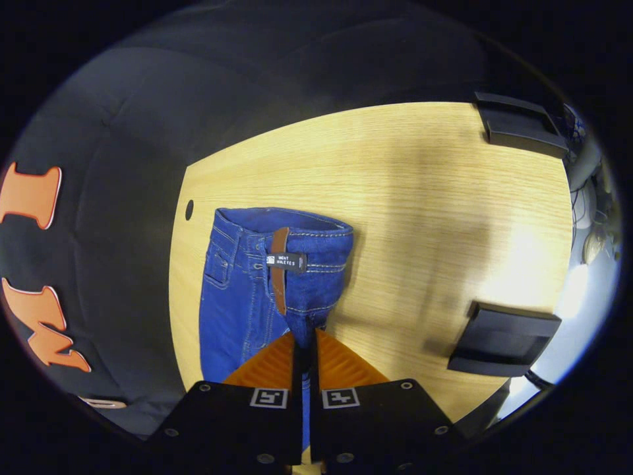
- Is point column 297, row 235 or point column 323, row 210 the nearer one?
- Point column 297, row 235.
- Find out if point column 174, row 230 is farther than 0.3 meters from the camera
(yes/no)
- Yes.
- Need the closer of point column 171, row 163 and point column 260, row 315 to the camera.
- Point column 260, row 315.
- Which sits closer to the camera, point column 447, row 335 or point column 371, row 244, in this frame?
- Point column 447, row 335.
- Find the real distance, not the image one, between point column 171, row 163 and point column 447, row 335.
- 0.735 meters.
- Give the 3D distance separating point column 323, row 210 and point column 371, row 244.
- 0.066 meters.
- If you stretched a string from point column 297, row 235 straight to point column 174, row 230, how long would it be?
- 0.576 meters.
